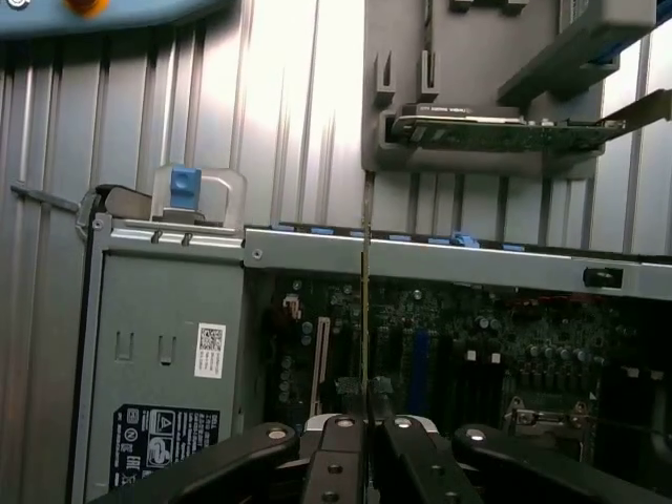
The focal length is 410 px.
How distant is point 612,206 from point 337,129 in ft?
0.845

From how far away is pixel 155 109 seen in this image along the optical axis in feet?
1.166

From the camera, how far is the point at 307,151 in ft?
1.177

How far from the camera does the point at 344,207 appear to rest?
0.360 m

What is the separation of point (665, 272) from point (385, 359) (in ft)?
0.669

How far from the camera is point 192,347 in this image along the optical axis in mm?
196

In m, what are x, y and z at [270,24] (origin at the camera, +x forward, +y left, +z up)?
(0.358, 0.056, 0.203)

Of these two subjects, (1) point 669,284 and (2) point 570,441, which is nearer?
(1) point 669,284

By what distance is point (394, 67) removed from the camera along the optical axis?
0.341 metres

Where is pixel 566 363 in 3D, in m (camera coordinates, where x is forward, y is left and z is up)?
(0.350, -0.198, -0.091)

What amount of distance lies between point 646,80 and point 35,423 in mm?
619

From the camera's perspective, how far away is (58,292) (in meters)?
0.352

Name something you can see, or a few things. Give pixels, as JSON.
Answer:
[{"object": "ram", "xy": [364, 316]}]

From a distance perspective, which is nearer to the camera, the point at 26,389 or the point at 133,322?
the point at 133,322

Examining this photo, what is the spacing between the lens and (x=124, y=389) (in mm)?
195

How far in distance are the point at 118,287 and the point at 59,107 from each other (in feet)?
0.830

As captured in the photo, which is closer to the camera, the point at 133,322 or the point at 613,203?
the point at 133,322

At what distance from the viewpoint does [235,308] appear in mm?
197
